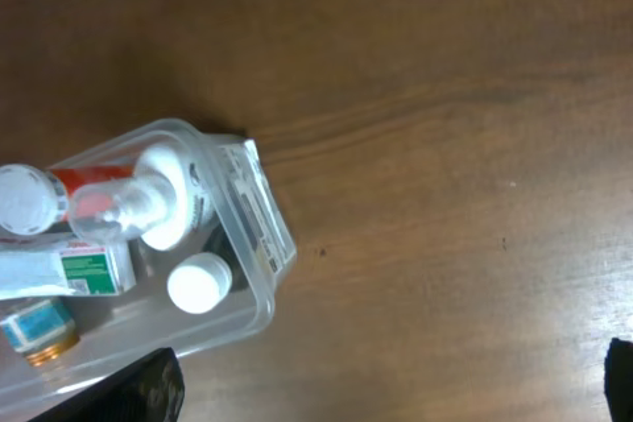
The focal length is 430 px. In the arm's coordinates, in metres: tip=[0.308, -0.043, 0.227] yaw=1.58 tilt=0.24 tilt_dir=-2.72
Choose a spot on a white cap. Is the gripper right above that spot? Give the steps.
White cap: at (199, 282)
Spot straight below the gripper: (409, 197)
Error right in the image ~ -0.109 m
Error up in the image ~ -0.030 m
Image right, in the arm's axes = (cos(yaw), sin(yaw)) = (cos(1.58), sin(1.58)) = (-0.009, 1.000)
Image up, in the arm's axes = (-sin(yaw), cos(yaw)) = (-1.000, -0.009)
Move = error right * image right + error up * image up = -0.109 * (-0.009, 1.000) + (-0.030) * (-1.000, -0.009) = (0.031, -0.109) m
Target = tip + move = (0.308, -0.043) + (0.031, -0.109) = (0.339, -0.152) m
Length of the move = sqrt(0.031**2 + (-0.109)**2) = 0.113 m
Lined up (within 0.02 m)? 0.113 >= 0.02, so no
